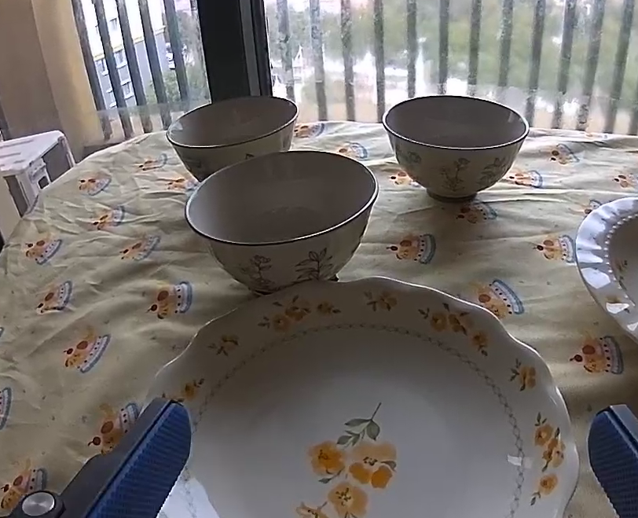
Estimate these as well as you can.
The spot at pixel [4, 207] and the large plate near [360, 470] differ in depth, and the closer of them is the large plate near [360, 470].
The spot at pixel [311, 511] is at a depth of 22cm.
The vector from the large plate near [360, 470] to the spot at pixel [558, 156] has a length of 41cm.
As the crow flies, the spot at pixel [311, 511] to the spot at pixel [227, 157] is 29cm.
The spot at pixel [558, 156] is at a depth of 48cm.
From where the picture was taken, the spot at pixel [227, 157] is about 40cm away.
The spot at pixel [296, 501] lies at roughly 22cm from the camera.
